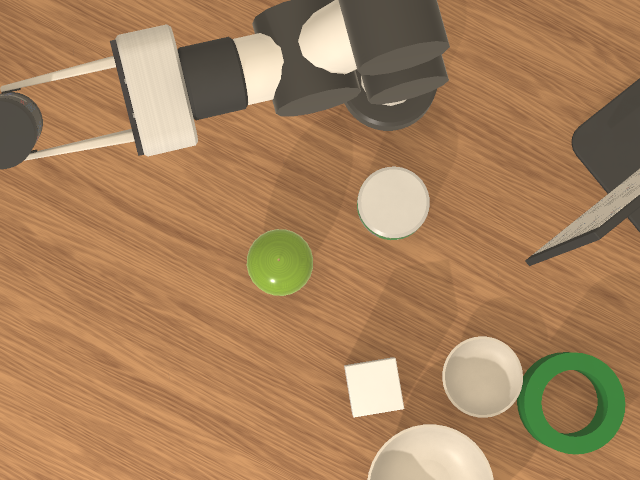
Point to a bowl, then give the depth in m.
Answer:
(482, 377), 1.303 m

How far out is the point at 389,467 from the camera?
1.29 m

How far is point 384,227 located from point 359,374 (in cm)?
17.5

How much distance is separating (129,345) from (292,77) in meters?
0.42

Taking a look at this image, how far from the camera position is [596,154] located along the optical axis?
4.337 ft

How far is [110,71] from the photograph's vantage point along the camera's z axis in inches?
52.86

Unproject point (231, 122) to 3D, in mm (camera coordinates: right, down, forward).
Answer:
(-108, -143, 1336)

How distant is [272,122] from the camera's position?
1336 mm

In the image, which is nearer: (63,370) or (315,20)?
(315,20)

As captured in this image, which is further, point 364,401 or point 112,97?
point 112,97

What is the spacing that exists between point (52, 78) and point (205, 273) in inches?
13.52

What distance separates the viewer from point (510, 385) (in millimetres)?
1295

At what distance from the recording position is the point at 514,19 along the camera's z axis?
1348 mm

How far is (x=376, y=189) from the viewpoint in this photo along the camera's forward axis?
1.29 m

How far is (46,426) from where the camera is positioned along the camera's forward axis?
1302 millimetres

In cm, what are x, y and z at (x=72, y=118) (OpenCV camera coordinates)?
(-30.1, -14.8, 133.7)

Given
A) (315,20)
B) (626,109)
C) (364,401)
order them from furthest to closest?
(626,109) → (364,401) → (315,20)

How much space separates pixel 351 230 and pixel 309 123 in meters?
0.14
